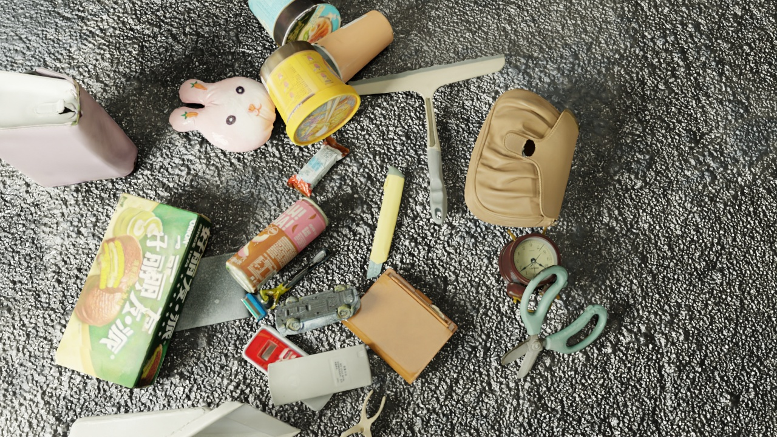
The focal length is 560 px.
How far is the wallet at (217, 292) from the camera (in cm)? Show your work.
Opposite edges: (175, 329), (250, 314)
Actual span parallel to the image plane ~ 10.7 cm
Apparent span = sqrt((250 - 175)**2 + (329 - 314)**2) = 76 px
Distance from the camera = focal length * actual span / apparent span = 560 * 10.7 / 76 = 78.8 cm
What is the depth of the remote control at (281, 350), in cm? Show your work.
Opposite edges: (251, 337), (330, 397)
Actual span parallel to the image plane ~ 13.6 cm
Apparent span = sqrt((330 - 251)**2 + (397 - 337)**2) = 99 px
Distance from the camera = focal length * actual span / apparent span = 560 * 13.6 / 99 = 76.9 cm
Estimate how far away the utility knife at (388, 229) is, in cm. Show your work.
Opposite edges: (397, 169), (376, 277)
Actual span parallel to the image plane ~ 16.5 cm
Apparent span = sqrt((397 - 376)**2 + (277 - 169)**2) = 110 px
Distance from the camera = focal length * actual span / apparent span = 560 * 16.5 / 110 = 84.0 cm
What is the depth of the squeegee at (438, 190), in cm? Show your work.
Opposite edges: (439, 64), (439, 224)
Actual span parallel to the image plane ~ 24.6 cm
Apparent span = 224 - 64 = 160 px
Distance from the camera = focal length * actual span / apparent span = 560 * 24.6 / 160 = 86.1 cm
